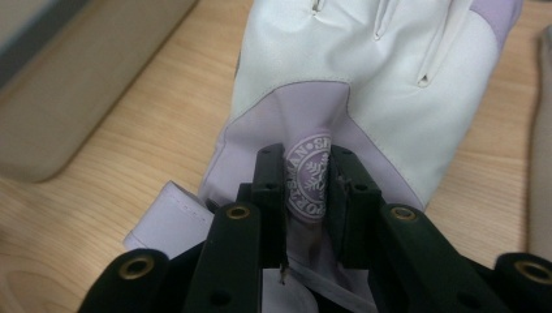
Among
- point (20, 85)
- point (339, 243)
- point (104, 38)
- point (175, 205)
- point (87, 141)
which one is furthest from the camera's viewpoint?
point (87, 141)

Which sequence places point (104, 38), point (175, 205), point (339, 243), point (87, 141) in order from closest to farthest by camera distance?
1. point (339, 243)
2. point (175, 205)
3. point (104, 38)
4. point (87, 141)

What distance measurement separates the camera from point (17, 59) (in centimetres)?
16.3

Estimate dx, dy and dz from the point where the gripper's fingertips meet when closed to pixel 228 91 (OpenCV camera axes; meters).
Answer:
(-0.047, -0.062, 0.122)

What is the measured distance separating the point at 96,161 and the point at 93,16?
10.6cm

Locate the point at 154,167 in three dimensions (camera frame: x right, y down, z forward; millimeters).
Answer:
(-91, 8, 213)

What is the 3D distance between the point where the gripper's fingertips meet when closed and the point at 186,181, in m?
0.118

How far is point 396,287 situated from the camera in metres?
0.062

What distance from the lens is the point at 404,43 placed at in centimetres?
10.6

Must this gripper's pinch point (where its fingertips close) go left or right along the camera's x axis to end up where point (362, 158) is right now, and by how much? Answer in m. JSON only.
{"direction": "right", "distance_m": 0.026}

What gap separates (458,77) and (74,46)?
0.227m

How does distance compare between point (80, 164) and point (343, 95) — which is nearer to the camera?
point (343, 95)

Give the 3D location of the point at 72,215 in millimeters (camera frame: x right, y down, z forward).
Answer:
(-148, 43, 205)

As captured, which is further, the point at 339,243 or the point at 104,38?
the point at 104,38

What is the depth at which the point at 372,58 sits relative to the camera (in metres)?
0.102

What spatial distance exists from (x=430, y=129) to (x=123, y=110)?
23.3cm

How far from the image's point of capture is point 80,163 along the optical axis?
0.733ft

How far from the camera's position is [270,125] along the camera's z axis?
0.343 ft

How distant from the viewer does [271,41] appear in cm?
9.6

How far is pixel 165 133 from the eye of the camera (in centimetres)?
22.5

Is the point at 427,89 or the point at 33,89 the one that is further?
the point at 33,89

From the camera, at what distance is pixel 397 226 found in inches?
2.61

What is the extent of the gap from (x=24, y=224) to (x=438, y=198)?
0.290 m

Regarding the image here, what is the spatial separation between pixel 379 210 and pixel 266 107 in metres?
0.051

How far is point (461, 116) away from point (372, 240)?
70 millimetres

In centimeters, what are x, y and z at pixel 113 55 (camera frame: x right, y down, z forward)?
(-12.7, -8.0, 22.1)

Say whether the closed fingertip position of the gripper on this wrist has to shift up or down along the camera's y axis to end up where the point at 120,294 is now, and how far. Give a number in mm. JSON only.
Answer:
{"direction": "down", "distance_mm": 16}
